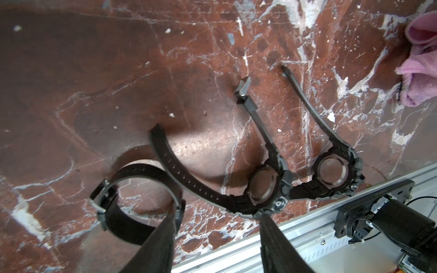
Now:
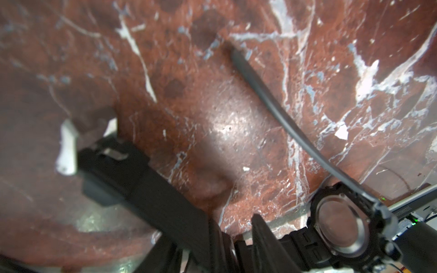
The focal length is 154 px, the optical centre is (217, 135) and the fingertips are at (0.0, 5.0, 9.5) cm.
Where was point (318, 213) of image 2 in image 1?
[319, 169]
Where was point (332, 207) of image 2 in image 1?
[327, 163]
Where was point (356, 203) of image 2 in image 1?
[341, 156]
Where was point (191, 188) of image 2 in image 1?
[251, 136]
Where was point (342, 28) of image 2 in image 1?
[328, 60]
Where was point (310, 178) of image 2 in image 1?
[313, 146]
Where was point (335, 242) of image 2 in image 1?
[330, 182]
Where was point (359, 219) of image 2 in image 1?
[342, 165]
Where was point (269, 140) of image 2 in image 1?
[292, 114]
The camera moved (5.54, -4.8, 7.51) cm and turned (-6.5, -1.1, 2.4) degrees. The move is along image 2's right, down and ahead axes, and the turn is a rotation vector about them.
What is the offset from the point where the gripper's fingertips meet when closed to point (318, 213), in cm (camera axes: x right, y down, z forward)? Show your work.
Match in image 1: (319, 169)
Lens distortion: small
With the camera's turn undone = (319, 169) rotated by (6.5, 1.1, -2.4) degrees = (323, 147)
Disparity in y = 147 - 213 = -66 px
Pixels from centre = 147 - 135 = 12 px
Depth = (focal length · move down - pixels from centre · move ahead) / disparity = (154 · (-4.8) - 12 · 7.51) / (-66) = (-739.2 - 90.12) / (-66) = -829.32 / (-66) = 12.6 cm
Right of the camera ≈ 8.3 cm
Down from the camera ≈ 6.0 cm
From the fingertips = (right, down, depth) - fingertips = (8.3, 6.0, 12.6) - (0.0, 5.0, 9.5) = (8.3, 1.0, 3.1) cm
Between the fingers? no
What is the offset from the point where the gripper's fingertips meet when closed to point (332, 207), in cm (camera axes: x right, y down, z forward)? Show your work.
Match in image 1: (327, 163)
Lens distortion: small
With the camera's turn undone = (327, 163) rotated by (6.5, 1.1, -2.4) degrees = (331, 141)
Disparity in y = 141 - 207 = -66 px
Pixels from centre = 141 - 135 = 6 px
Depth = (focal length · move down - pixels from centre · move ahead) / disparity = (154 · (-4.8) - 6 · 7.51) / (-66) = (-739.2 - 45.06) / (-66) = -784.26 / (-66) = 11.9 cm
Right of the camera ≈ 8.9 cm
Down from the camera ≈ 5.2 cm
From the fingertips = (right, down, depth) - fingertips = (8.9, 5.2, 11.9) - (0.0, 5.0, 9.5) = (8.9, 0.2, 2.4) cm
Between the fingers? no
